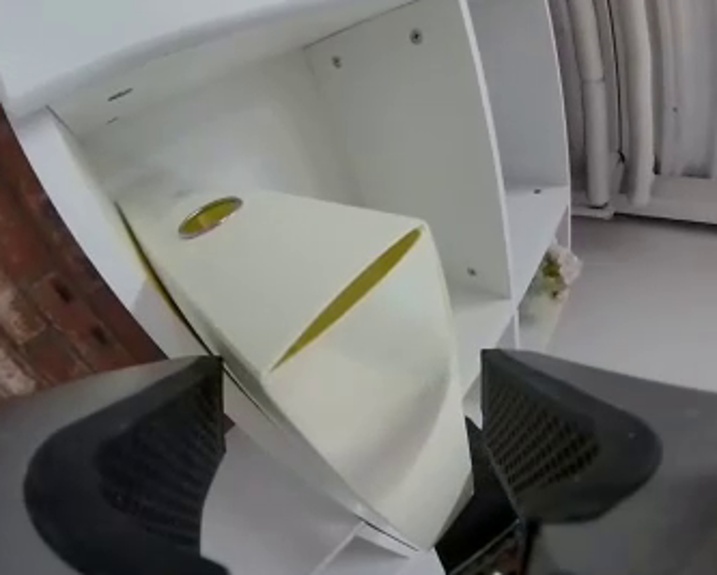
The distance between the lens and the spot at pixel (427, 9) is 229 millimeters.
The distance between the lens and the spot at pixel (597, 358) is 929 millimeters.
The distance between the lens and the spot at pixel (382, 141) is 395 millimeters.
The distance between the lens and the spot at pixel (397, 121) is 356 millimeters.
The distance between the lens and the spot at pixel (308, 78) is 380 millimeters.
The distance between the lens and the spot at pixel (519, 201) is 601 millimeters.
The scene depth at the spot at pixel (578, 268) is 627 millimeters.
In the real scene, the spot at pixel (519, 201) and the spot at pixel (397, 121) are separated by 372 millimeters, point to point.
